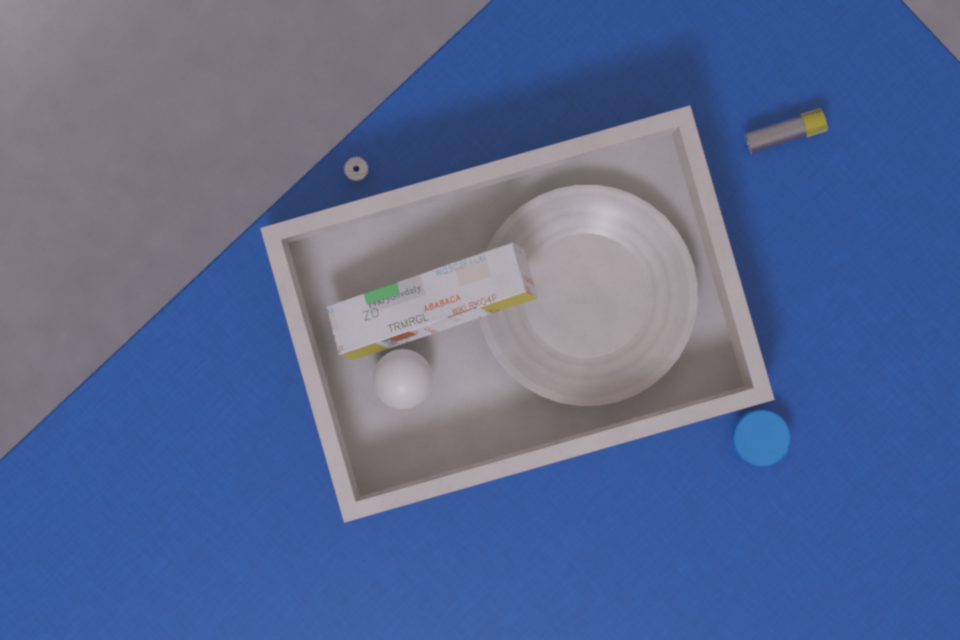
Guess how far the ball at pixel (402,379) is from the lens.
Looks like 1.96 m.
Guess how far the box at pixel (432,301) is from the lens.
Looks like 1.95 m.
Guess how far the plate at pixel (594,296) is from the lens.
Looks like 2.01 m.
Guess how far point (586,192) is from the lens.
Looks like 2.00 m.
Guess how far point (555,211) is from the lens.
Looks like 2.00 m.
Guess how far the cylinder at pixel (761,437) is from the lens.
Looks like 1.99 m.
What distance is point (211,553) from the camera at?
Depth: 2.02 m.
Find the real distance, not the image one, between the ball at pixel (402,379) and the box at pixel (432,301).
I'd say 0.07 m.
